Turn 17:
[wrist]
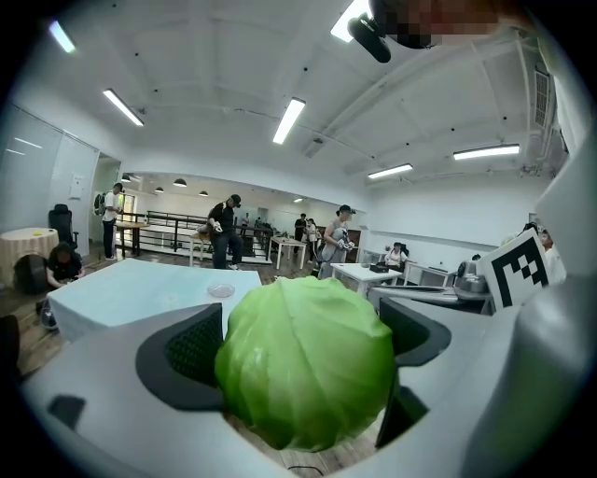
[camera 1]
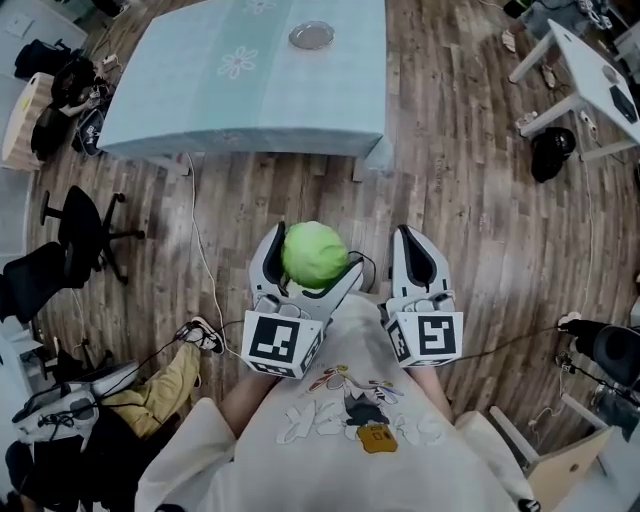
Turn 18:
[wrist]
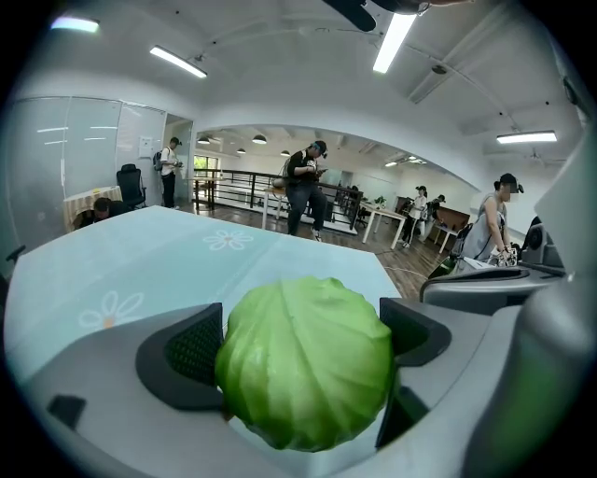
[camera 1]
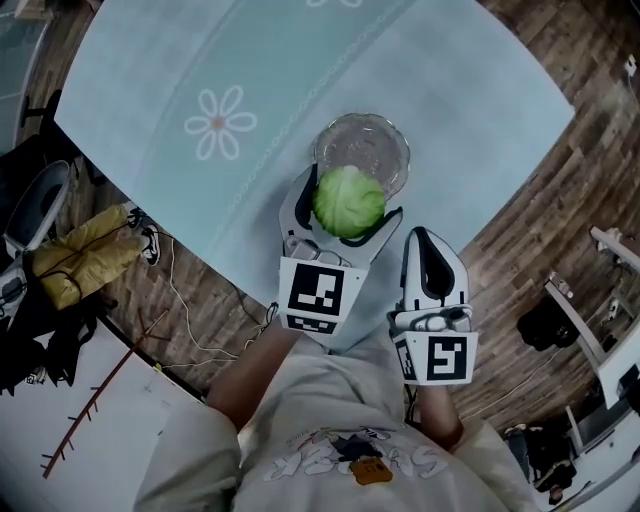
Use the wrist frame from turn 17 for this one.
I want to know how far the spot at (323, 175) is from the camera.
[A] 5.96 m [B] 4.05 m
[B] 4.05 m
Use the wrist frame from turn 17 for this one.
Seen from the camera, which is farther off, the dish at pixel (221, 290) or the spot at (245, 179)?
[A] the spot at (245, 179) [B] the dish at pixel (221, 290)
[A] the spot at (245, 179)
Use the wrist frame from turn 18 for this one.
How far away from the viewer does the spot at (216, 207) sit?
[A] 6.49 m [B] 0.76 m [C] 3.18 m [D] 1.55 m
[C] 3.18 m
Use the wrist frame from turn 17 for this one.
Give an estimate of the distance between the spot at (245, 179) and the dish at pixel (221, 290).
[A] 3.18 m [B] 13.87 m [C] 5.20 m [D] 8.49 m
[A] 3.18 m
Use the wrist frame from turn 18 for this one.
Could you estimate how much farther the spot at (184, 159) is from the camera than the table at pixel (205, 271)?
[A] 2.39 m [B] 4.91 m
[A] 2.39 m
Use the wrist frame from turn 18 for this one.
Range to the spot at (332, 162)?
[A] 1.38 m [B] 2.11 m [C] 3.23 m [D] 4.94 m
[D] 4.94 m
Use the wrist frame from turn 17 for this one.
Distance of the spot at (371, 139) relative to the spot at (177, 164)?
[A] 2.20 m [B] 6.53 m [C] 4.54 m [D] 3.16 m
[C] 4.54 m
